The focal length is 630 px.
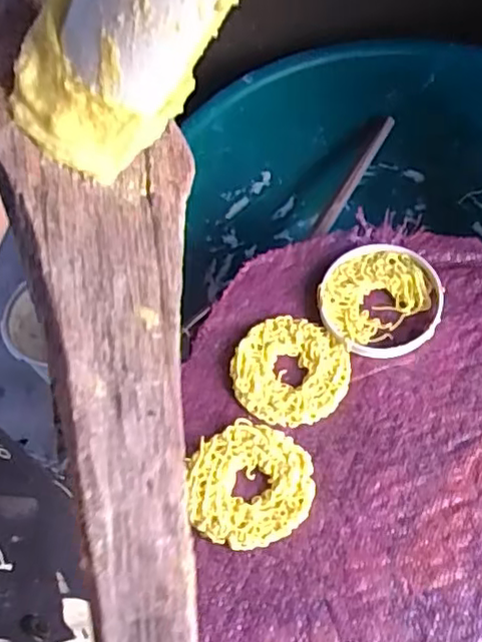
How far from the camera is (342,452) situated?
0.394m

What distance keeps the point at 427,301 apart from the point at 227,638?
26.5 cm

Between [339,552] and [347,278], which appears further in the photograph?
[347,278]

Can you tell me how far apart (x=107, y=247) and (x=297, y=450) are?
24.2 cm

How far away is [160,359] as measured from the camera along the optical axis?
0.175 metres

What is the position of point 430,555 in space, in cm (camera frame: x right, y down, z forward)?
(11.3, 13.9, 34.7)

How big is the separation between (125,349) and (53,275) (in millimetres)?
26

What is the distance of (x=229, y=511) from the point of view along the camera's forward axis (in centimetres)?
37.1

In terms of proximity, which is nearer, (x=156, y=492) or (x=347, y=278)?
(x=156, y=492)

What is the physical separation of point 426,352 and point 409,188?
1.038 feet

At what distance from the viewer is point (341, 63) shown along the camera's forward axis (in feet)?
1.976

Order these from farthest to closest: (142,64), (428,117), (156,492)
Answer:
(428,117) → (142,64) → (156,492)

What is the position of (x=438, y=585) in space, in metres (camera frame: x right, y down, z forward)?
(0.115, 0.153, 0.336)

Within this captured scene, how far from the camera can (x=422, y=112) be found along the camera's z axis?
2.046ft

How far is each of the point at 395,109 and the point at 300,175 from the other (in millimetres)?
112

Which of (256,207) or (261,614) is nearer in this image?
(261,614)

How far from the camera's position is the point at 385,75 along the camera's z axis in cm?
60.8

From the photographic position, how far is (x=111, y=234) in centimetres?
18.9

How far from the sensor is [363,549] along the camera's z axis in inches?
14.00

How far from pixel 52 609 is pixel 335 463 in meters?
0.187

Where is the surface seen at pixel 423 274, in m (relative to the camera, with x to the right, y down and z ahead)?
(0.134, -0.033, 0.452)

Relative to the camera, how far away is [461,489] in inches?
14.55

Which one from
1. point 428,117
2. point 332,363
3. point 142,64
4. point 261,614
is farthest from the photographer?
point 428,117
